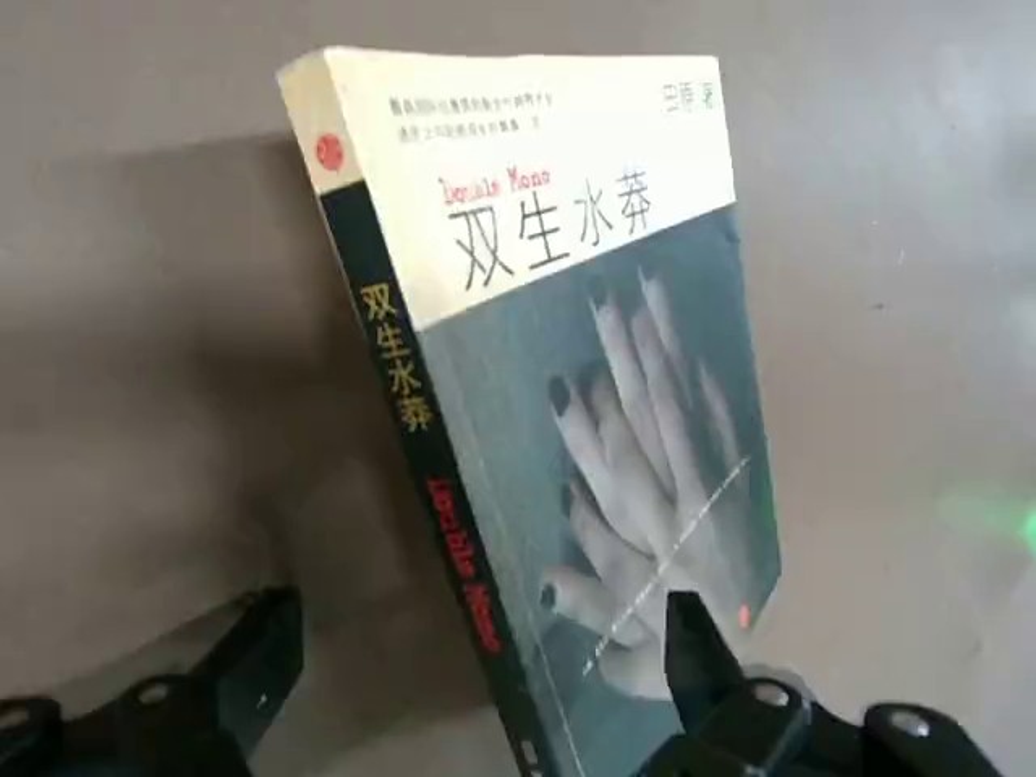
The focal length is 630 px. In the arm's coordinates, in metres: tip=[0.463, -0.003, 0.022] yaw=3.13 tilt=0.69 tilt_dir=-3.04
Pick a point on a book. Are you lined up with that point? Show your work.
Book: pixel (599, 405)
Where the gripper would land if lowered vertically: (487, 601)
Gap right in the picture ≈ 0.030 m
Gap up in the picture ≈ 0.048 m
Picture right, in the arm's axes = (cos(yaw), sin(yaw)) = (cos(3.13), sin(3.13)) = (-1.000, 0.012)
Picture up, in the arm's axes = (-sin(yaw), cos(yaw)) = (-0.012, -1.000)
Move = gap right · picture right + gap up · picture up = 0.030 · (-1.000, 0.012) + 0.048 · (-0.012, -1.000) = (-0.031, -0.048) m
Target = tip + move = (0.463, -0.003) + (-0.031, -0.048) = (0.432, -0.051) m
Length of the move = √((-0.031)² + (-0.048)²) = 0.057 m
Lined up (within 0.02 m)? 0.057 ≥ 0.02, so no
